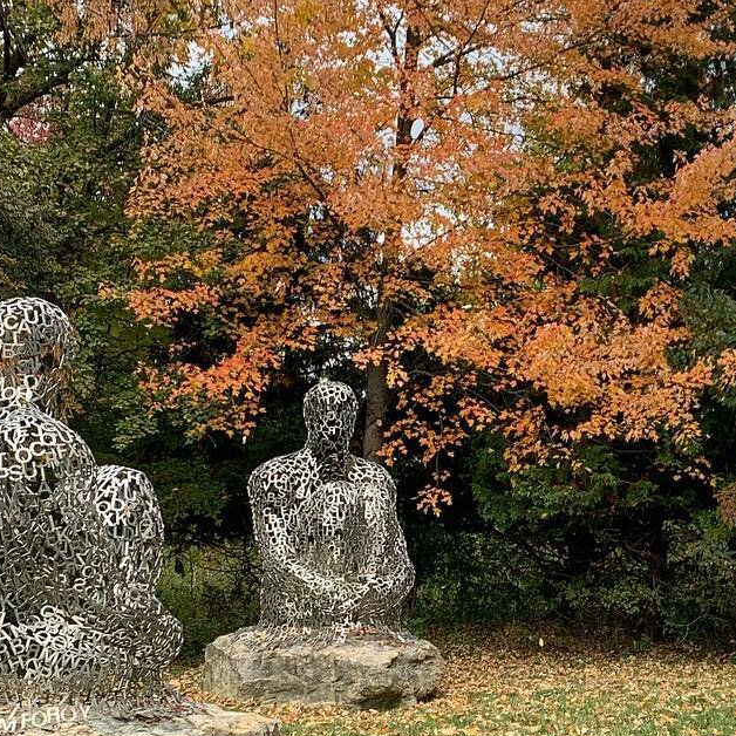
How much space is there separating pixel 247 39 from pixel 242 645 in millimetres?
6029

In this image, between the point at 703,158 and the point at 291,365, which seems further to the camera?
the point at 291,365

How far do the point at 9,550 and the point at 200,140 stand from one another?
6.68m

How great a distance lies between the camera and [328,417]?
35.1 ft

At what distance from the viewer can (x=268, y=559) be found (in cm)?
1069

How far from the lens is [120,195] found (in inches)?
570

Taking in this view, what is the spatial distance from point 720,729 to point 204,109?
8532 mm

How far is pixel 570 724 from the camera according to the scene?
867cm

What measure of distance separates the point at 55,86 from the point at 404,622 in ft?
26.3

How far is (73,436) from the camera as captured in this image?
21.4 feet

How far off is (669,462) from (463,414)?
2.53 meters

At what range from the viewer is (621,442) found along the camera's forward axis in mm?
13667

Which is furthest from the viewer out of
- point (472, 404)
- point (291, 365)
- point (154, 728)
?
point (291, 365)

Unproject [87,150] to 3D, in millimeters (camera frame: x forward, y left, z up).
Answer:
(13803, 3102, 2411)

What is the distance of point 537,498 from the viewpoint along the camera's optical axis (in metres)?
13.4

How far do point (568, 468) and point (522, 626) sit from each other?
2928 millimetres

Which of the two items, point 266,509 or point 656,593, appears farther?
point 656,593

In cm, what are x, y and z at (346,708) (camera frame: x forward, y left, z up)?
(968, 18, -291)

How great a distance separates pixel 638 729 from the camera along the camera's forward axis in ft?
27.3

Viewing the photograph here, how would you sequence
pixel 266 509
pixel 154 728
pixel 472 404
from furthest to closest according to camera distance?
pixel 472 404, pixel 266 509, pixel 154 728

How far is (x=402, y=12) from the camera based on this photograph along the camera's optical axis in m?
12.0

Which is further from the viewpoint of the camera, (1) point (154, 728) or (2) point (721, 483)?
(2) point (721, 483)

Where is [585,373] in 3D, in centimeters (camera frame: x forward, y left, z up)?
(1117, -215, -6)
